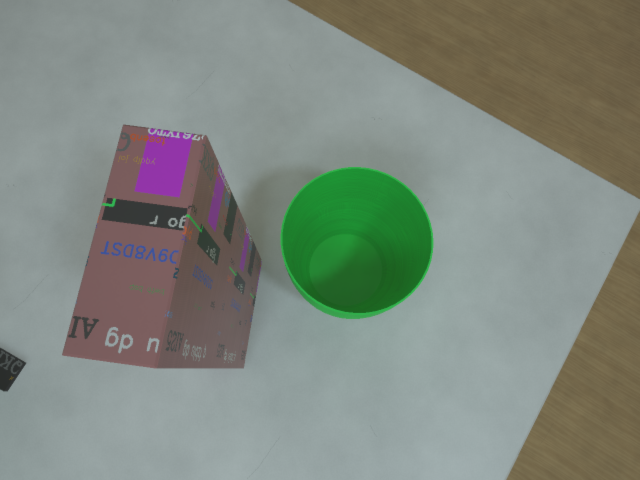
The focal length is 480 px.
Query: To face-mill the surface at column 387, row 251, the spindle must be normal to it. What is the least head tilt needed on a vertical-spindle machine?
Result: 70°
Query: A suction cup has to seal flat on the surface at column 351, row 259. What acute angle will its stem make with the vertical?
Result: 0°
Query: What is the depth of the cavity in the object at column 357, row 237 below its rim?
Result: 87 mm
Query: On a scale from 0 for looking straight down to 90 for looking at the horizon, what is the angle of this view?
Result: 15°
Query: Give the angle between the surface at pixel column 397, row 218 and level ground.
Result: 83°
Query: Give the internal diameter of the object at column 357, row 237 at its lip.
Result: 83 mm
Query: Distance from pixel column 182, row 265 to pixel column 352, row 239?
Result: 213 mm
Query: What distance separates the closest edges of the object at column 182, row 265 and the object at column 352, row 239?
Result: 19 mm
